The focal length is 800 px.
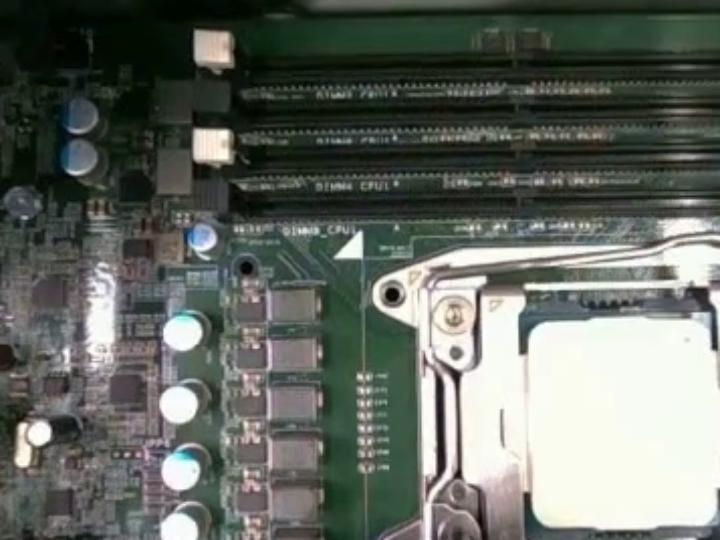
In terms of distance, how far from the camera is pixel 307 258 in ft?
0.582

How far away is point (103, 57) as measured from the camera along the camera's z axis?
182 millimetres

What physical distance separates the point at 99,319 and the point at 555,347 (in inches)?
3.91

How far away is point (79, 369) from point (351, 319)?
61mm

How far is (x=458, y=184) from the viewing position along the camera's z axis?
176 millimetres

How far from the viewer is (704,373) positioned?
165mm

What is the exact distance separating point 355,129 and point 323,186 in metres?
0.015

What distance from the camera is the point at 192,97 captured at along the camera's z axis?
17.4 cm

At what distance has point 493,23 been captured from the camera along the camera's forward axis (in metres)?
0.179

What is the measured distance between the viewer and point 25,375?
17.8 centimetres

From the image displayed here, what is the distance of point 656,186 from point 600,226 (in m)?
0.016

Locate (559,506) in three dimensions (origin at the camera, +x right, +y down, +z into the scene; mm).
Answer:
(41, 49, 164)

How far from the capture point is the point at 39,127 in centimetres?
18.2

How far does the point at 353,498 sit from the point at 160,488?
1.65 inches

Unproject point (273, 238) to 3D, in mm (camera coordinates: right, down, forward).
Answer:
(-19, -7, 178)

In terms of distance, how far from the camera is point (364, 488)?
173 millimetres

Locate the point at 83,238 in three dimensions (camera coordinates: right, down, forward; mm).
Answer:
(-61, -7, 179)

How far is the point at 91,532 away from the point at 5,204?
0.245 ft
